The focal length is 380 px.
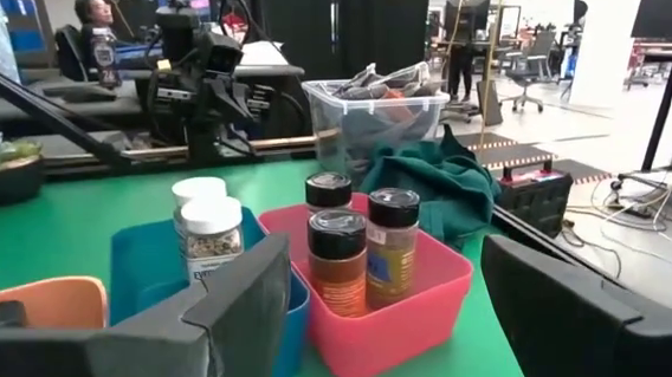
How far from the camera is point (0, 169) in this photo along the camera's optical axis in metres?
0.56

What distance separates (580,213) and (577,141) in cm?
190.9

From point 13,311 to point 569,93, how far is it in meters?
5.76

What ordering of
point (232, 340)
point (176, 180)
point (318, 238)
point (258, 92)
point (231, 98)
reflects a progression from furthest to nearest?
point (176, 180) → point (258, 92) → point (231, 98) → point (318, 238) → point (232, 340)

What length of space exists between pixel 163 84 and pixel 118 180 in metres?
0.25

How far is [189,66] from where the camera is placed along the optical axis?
563 mm

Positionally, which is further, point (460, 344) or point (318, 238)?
point (460, 344)

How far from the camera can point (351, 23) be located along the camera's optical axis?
2.55m

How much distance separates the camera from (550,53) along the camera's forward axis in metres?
4.81

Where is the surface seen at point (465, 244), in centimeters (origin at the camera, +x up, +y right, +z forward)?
(-6.9, 16.0, 46.7)

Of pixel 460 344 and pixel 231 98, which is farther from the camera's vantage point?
pixel 231 98

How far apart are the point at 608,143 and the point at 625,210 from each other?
5.891ft

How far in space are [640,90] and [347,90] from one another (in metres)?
5.82

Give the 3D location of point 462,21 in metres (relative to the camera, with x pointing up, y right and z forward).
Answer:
(2.007, 1.517, 4.505)

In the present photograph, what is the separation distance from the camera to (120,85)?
121.0 cm

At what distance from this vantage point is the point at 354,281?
0.968ft

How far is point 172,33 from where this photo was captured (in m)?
0.55

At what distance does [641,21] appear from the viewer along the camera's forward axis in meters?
2.76

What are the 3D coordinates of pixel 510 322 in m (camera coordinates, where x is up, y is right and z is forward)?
(-0.032, 0.041, 0.089)

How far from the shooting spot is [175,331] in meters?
0.06

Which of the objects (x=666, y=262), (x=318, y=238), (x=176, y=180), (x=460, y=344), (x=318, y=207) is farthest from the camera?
(x=666, y=262)

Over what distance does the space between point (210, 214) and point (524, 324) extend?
25.2 centimetres

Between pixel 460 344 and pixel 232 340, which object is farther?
pixel 460 344
